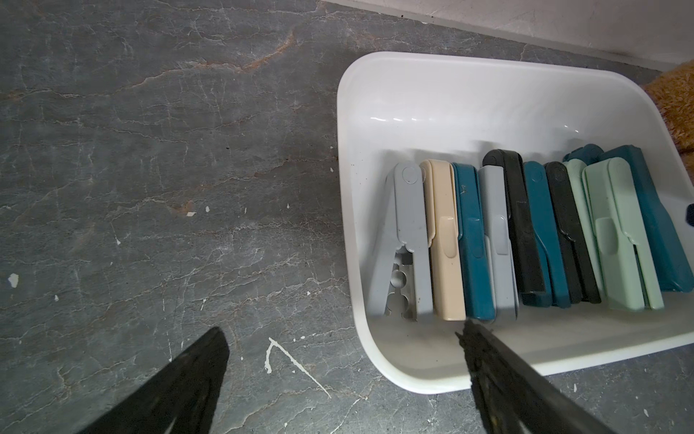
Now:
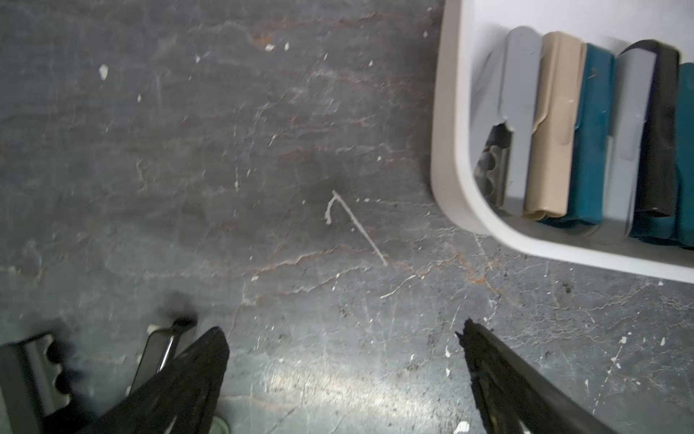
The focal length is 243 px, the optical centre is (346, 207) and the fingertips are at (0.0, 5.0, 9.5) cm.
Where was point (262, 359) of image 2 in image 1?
out of view
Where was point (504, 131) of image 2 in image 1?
[406, 251]
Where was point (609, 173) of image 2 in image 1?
[493, 269]
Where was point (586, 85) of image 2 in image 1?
[459, 200]
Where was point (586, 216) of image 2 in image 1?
[482, 317]
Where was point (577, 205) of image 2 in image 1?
[473, 308]
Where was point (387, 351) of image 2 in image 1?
out of view
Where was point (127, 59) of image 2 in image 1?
[40, 261]
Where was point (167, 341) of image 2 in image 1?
out of view
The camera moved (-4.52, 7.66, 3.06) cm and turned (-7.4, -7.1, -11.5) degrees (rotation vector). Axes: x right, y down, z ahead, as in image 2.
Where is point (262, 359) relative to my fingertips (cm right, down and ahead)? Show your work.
Same point in image 1: out of view, so can't triangulate
Estimated depth ≈ 17.8 cm
Right of the camera ≈ -6.2 cm
Down from the camera ≈ 10.4 cm
Offset = (right, down, depth) - fingertips = (-6.2, 10.4, 17.8) - (0.0, 5.0, 9.5) = (-6.2, 5.4, 8.3) cm
Would closing now pinch that exact spot? no
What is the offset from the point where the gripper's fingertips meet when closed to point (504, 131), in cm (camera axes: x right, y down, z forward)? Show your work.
Same point in image 1: (406, 251)
Lens distortion: small, but non-square pixels can throw off triangulation
Estimated depth ≈ 18.6 cm
Right of the camera ≈ 12.1 cm
Down from the camera ≈ -5.5 cm
Offset = (right, down, depth) - fingertips = (12.1, -5.5, 18.6) - (0.0, 5.0, 9.5) = (12.1, -10.5, 9.1) cm
Would closing now pinch that exact spot? no
